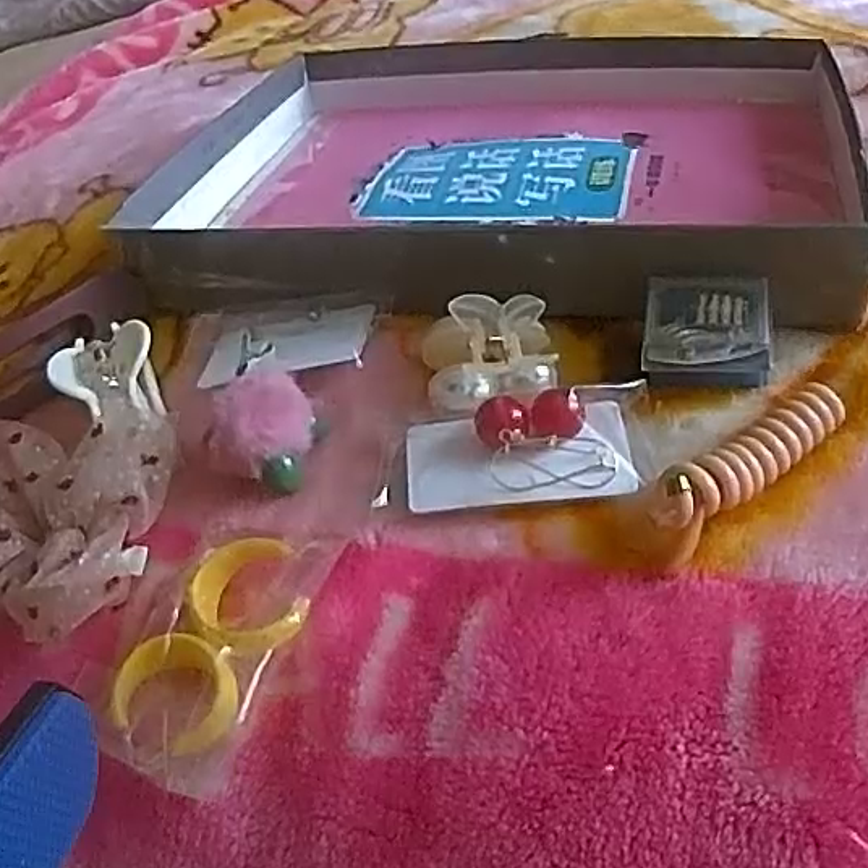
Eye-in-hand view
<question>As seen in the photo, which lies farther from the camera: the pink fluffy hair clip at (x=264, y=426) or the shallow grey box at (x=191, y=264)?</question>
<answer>the shallow grey box</answer>
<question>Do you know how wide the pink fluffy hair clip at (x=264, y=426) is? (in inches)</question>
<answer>about 1.4 inches</answer>
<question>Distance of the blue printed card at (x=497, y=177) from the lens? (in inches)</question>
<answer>about 17.9 inches</answer>
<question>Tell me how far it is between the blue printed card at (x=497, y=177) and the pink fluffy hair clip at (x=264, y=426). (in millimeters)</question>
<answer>about 202 millimeters</answer>
